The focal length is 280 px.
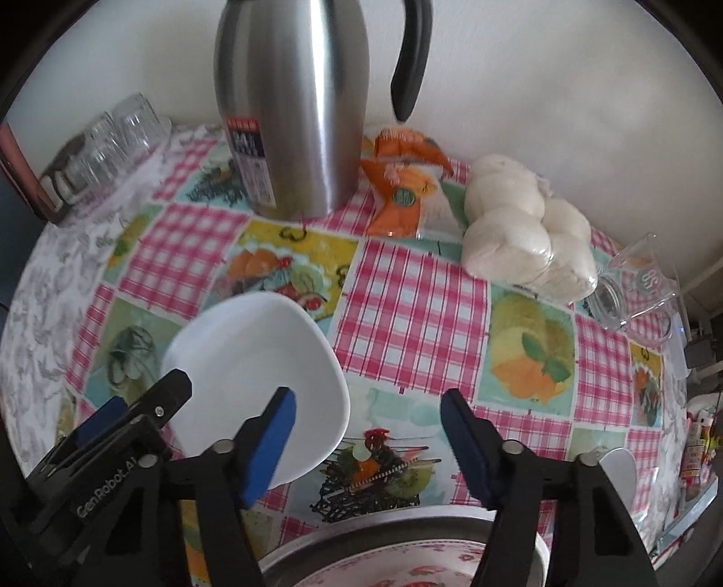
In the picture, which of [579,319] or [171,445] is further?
[579,319]

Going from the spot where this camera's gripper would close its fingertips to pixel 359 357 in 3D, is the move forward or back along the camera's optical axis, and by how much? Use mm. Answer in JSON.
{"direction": "forward", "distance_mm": 84}

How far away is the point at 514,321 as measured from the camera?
0.770 ft

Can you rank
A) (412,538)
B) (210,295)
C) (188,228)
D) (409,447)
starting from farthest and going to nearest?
(188,228)
(210,295)
(409,447)
(412,538)

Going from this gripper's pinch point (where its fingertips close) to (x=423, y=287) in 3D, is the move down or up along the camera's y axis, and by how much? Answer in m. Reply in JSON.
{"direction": "up", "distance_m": 0.063}

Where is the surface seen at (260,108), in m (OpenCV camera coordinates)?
(-0.072, -0.145, 0.140)

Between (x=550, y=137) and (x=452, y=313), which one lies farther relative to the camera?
(x=550, y=137)

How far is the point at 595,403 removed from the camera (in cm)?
21.2

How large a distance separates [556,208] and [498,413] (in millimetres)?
204

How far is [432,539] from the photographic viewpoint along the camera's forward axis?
0.12 meters

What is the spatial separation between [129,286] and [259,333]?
0.603 feet

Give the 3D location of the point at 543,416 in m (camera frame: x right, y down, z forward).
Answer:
(0.164, 0.091, 0.207)

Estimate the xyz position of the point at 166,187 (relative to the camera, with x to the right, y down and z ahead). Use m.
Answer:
(-0.259, -0.169, 0.260)

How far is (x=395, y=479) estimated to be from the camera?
18.3cm

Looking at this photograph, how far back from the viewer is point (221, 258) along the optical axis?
231 millimetres

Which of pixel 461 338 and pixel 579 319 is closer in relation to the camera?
pixel 461 338

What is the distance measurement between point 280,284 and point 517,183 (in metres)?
0.23

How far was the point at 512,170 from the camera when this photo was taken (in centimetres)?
21.5

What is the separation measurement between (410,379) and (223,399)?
0.15 m

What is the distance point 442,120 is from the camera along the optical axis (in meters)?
0.29

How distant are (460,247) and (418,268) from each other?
0.06m

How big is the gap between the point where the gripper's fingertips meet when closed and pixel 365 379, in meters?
0.08

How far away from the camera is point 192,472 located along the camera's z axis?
0.198 feet

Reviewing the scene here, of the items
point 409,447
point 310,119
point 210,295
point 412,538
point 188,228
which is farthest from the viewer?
point 188,228

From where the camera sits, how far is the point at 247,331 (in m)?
0.18

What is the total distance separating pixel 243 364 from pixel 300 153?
169mm

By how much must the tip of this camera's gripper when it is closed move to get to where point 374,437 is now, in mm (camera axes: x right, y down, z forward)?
(5, 52, 64)
